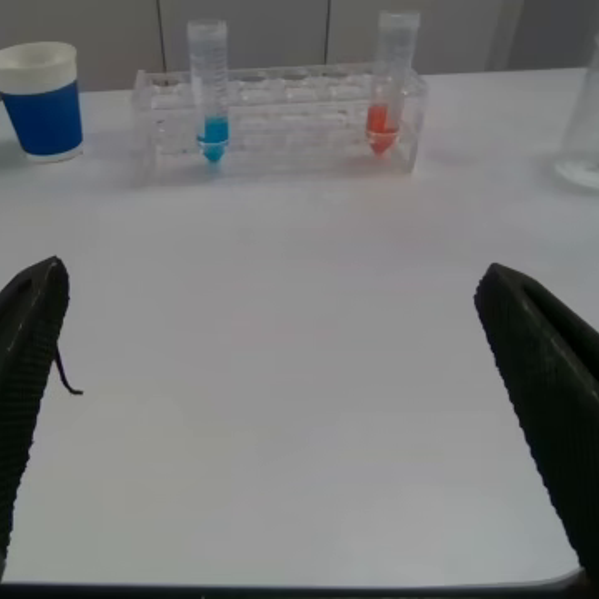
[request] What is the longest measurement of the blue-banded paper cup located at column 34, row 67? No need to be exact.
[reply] 10cm
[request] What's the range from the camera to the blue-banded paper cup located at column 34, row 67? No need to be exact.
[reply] 44cm
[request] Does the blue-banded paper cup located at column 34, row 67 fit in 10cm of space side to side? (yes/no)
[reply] yes
